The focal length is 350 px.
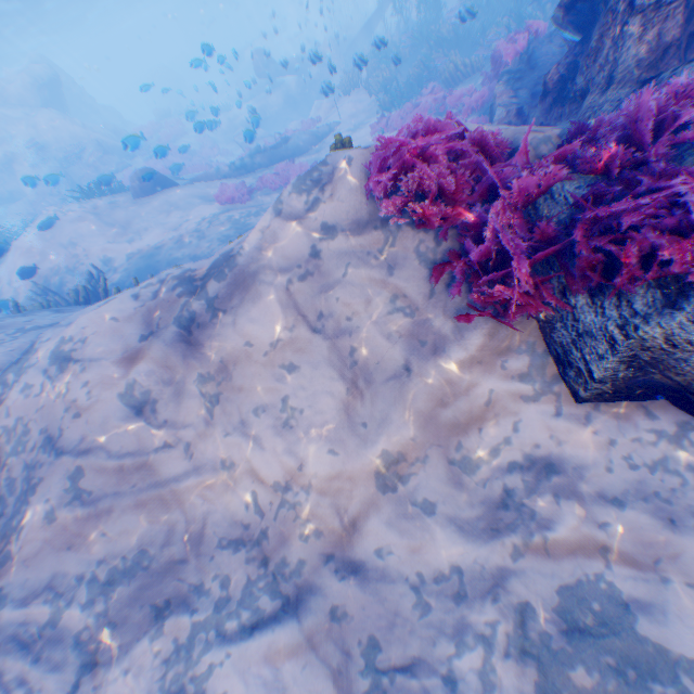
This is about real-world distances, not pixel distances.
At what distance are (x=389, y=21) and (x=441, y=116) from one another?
28.5 meters

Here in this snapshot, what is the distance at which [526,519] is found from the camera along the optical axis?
3.29m

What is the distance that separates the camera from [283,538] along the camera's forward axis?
3715 millimetres

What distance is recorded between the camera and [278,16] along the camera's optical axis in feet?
145

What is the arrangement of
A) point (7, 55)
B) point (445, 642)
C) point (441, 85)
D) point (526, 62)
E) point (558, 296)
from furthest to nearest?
point (7, 55), point (441, 85), point (526, 62), point (558, 296), point (445, 642)

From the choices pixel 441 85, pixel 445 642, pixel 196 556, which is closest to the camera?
pixel 445 642

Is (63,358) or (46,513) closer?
(46,513)

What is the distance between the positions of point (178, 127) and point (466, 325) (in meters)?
31.9

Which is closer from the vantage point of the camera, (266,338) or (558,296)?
(558,296)

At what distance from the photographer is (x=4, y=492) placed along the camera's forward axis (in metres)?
4.33

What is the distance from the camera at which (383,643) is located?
10.0 feet

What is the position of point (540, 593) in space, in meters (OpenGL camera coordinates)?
(1.70, -2.16, -3.04)

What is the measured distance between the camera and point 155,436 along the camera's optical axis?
14.0 feet

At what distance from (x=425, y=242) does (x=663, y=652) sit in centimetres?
413

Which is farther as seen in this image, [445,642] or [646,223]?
[445,642]

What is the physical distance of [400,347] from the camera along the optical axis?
400 centimetres

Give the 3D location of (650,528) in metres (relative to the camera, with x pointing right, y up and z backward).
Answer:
(2.67, -1.60, -3.05)

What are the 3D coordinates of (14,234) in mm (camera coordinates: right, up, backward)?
(-15265, 5155, -15938)

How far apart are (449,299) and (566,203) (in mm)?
1434

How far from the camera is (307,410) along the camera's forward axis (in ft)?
13.0

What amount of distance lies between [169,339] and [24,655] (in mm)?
3425

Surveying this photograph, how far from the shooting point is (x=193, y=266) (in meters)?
5.38

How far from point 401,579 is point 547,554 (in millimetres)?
1346
